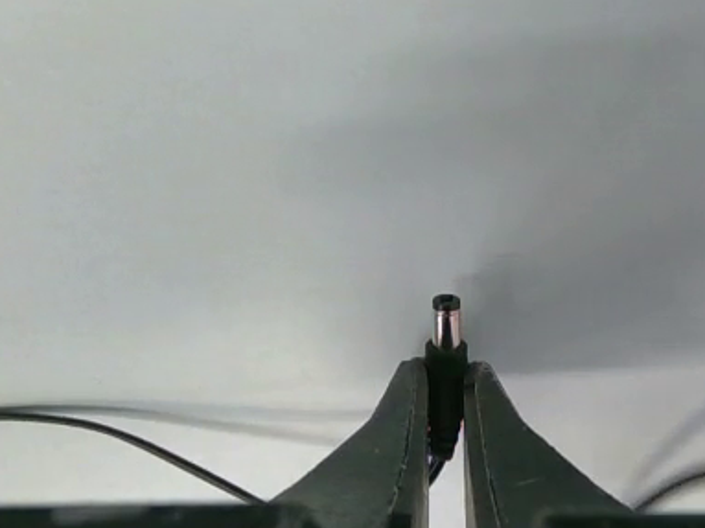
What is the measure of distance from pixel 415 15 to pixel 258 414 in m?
0.098

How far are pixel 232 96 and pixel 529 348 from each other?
78mm

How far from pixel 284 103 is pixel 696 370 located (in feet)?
0.339

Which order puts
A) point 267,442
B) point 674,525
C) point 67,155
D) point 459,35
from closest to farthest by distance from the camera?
point 674,525, point 459,35, point 67,155, point 267,442

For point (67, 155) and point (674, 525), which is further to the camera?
point (67, 155)

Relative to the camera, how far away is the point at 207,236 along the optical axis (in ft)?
0.482

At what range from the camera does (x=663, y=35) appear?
11.4 cm

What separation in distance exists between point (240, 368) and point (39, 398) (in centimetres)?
5.0

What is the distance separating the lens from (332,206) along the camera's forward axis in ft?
0.458

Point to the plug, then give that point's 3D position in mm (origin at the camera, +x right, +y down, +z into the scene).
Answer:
[446, 324], at (18, 11, 133)

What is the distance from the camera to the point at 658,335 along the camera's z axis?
5.75 inches

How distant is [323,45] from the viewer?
12.3 centimetres

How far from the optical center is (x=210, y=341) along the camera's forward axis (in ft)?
0.529

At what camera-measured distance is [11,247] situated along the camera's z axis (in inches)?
6.08

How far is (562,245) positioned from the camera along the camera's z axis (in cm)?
13.8

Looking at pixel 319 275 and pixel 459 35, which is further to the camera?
pixel 319 275

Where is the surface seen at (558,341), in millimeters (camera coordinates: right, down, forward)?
(44, 17, 150)

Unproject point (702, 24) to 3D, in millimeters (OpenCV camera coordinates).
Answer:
(57, -39, 112)
